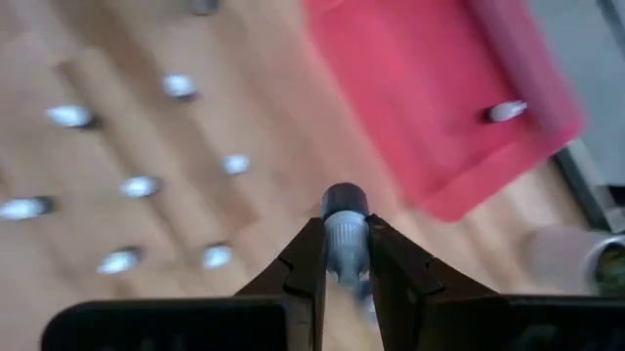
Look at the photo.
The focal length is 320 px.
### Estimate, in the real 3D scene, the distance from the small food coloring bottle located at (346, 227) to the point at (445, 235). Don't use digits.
twenty-nine centimetres

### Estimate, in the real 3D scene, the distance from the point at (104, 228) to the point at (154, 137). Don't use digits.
ten centimetres

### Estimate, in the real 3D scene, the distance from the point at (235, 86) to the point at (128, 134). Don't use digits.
eleven centimetres

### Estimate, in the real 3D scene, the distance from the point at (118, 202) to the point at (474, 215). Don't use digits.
thirty-eight centimetres

